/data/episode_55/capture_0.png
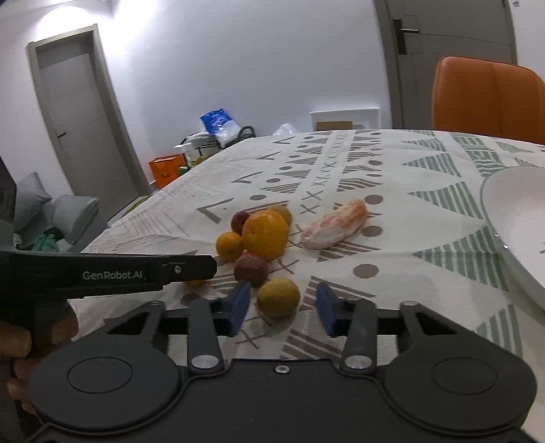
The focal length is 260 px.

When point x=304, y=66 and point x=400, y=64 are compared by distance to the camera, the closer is point x=400, y=64.
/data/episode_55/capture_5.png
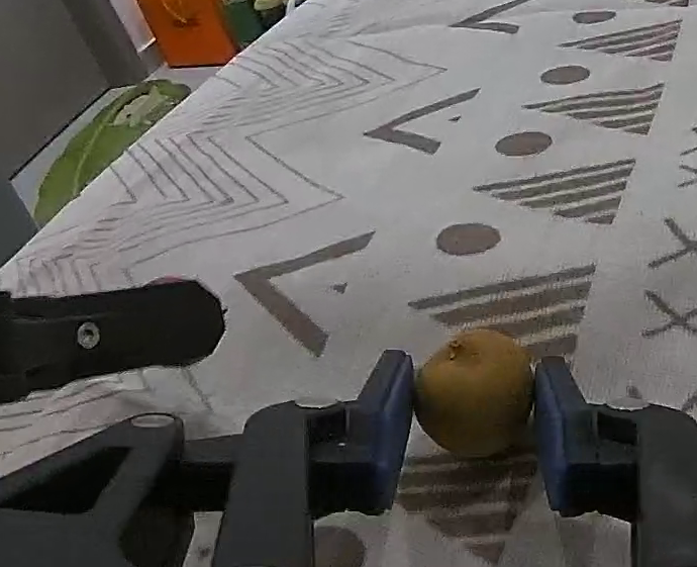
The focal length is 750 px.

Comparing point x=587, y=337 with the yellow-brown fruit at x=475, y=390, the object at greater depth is point x=587, y=337.
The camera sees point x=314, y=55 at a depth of 1.2ft.
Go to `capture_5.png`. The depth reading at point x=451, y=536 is 0.5ft.
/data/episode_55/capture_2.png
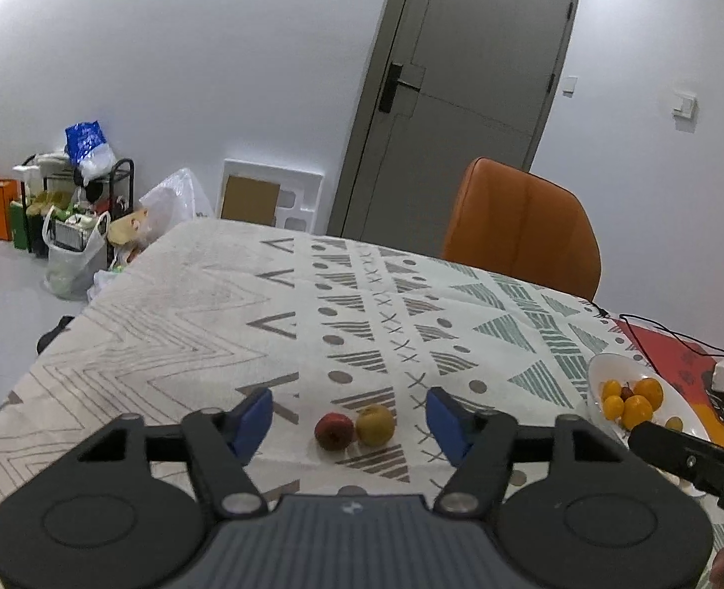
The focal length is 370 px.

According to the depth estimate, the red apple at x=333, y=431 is 0.7ft from the camera.
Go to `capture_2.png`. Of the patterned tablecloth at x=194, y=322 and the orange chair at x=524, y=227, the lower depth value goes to the patterned tablecloth.
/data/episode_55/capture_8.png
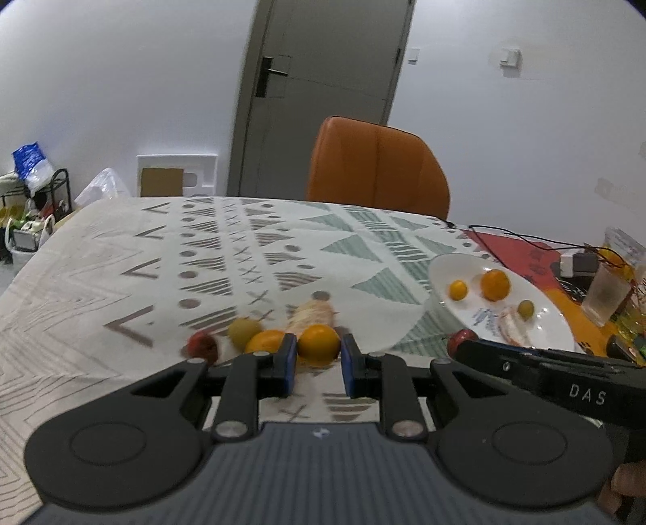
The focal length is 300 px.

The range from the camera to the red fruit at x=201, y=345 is 0.6ft.
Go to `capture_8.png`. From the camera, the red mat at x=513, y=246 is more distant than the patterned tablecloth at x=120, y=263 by 1.1ft.
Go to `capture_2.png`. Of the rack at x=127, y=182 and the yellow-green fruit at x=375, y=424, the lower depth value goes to the yellow-green fruit.
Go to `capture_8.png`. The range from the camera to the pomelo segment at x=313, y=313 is 0.8ft.
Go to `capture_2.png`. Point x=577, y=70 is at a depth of 4.2ft.
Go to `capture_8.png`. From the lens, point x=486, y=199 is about 3.4ft away.
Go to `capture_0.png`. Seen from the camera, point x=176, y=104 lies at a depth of 6.7ft.
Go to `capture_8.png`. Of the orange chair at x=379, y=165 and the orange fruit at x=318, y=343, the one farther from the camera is the orange chair.
